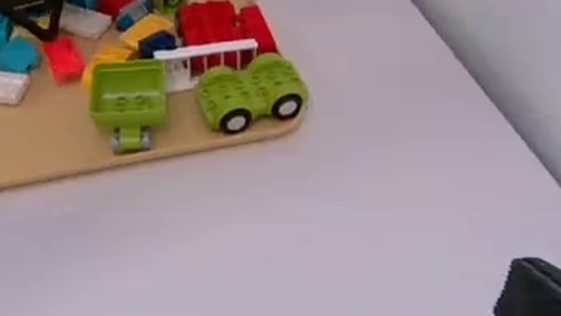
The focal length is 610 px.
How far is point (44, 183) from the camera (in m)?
0.51
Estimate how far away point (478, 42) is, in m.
0.61
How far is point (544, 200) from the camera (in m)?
0.48
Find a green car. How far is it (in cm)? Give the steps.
Location: (232, 96)
Opposite edges: (201, 106), (300, 80)
Size in pixels = √((300 − 201)² + (106 − 80)²) = 102 px
True size ≈ 9.1 cm
Distance from the camera = focal length × true size / size in pixels = 610 × 9.1 / 102 = 54.4 cm
